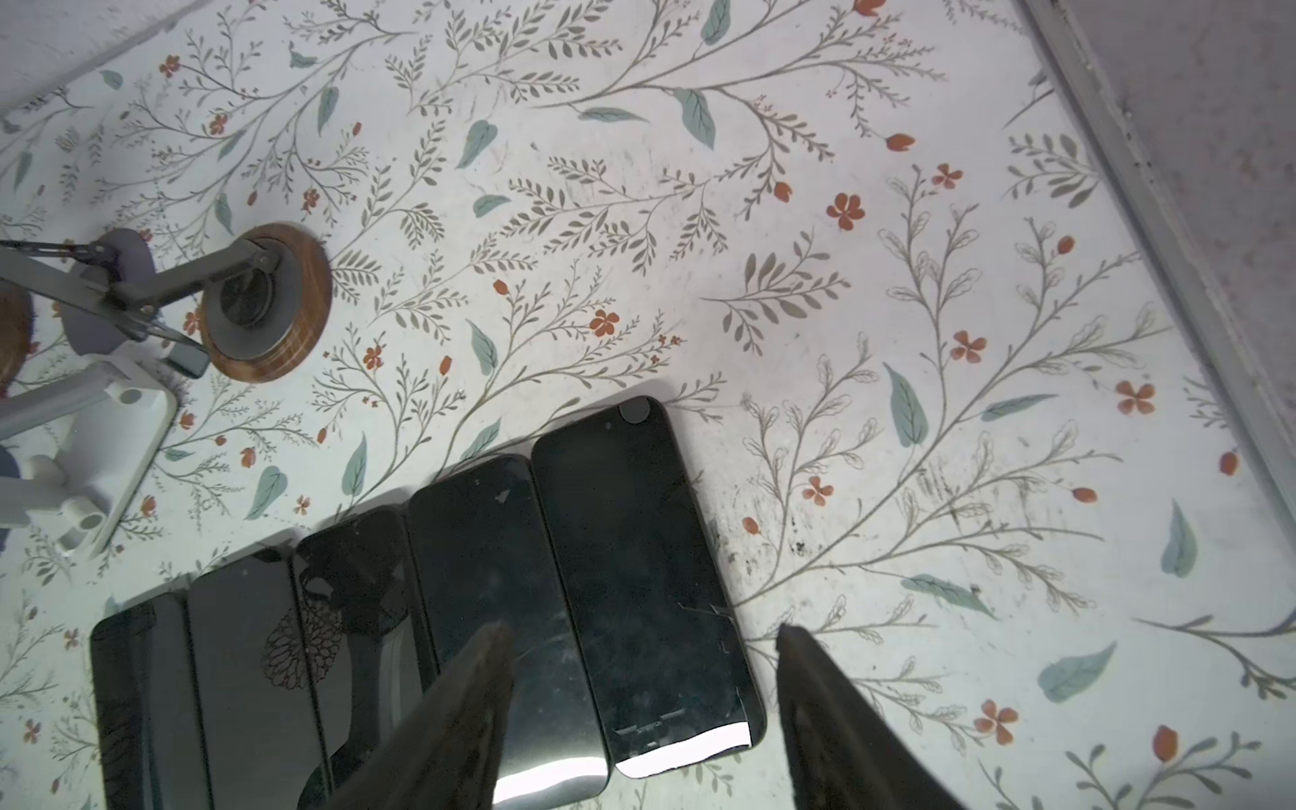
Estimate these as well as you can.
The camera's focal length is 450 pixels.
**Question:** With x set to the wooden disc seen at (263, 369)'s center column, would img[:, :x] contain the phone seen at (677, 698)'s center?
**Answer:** no

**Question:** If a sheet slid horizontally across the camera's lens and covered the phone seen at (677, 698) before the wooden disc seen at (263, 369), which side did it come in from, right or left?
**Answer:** right

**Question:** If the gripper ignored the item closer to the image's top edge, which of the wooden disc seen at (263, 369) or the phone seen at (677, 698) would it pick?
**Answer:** the phone

